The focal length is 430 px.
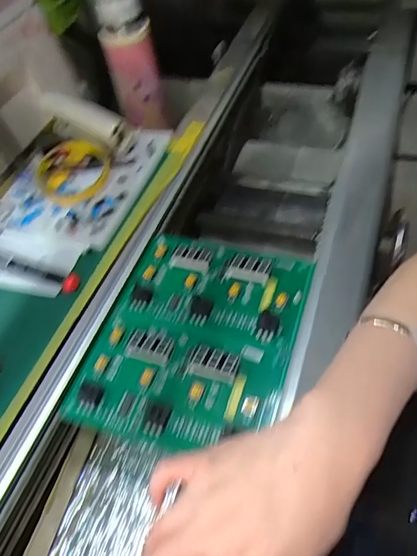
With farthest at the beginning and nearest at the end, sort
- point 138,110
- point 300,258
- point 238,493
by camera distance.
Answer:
point 138,110 > point 300,258 > point 238,493

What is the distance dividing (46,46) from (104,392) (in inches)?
19.02

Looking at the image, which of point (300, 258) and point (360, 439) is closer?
point (360, 439)

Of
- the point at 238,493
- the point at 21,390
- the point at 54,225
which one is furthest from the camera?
the point at 54,225

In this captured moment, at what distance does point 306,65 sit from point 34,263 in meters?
0.688

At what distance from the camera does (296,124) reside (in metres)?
0.726

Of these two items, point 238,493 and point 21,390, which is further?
point 21,390

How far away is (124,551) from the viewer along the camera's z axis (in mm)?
364

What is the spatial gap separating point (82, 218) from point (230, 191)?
227 mm

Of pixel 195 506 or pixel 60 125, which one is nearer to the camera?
pixel 195 506

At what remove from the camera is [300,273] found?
40.5 centimetres

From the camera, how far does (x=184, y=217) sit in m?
0.606

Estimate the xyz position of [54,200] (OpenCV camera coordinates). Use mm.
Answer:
(-171, -86, 477)

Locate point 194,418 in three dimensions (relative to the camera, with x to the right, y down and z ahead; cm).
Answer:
(-1.1, 10.8, 32.9)

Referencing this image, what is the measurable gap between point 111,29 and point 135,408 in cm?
47.8

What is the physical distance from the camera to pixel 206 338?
37.2 centimetres

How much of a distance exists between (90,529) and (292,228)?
37.7 centimetres

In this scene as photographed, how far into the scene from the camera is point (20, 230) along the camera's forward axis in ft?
1.520

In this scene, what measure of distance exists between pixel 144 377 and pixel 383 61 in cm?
51.0

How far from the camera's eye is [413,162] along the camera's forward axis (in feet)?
2.338

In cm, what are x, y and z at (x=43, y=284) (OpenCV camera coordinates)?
(-16.0, 0.6, 41.6)

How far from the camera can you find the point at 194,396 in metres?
0.338

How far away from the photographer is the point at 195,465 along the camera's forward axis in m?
0.250
